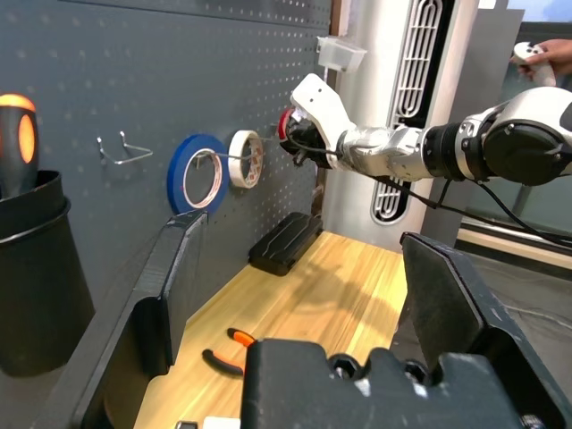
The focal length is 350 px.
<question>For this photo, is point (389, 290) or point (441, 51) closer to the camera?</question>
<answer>Point (389, 290)</answer>
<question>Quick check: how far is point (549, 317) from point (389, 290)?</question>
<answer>132.5 centimetres</answer>
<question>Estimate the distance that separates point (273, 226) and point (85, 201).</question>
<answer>43.4 centimetres</answer>
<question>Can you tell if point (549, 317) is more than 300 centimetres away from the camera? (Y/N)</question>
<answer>N</answer>
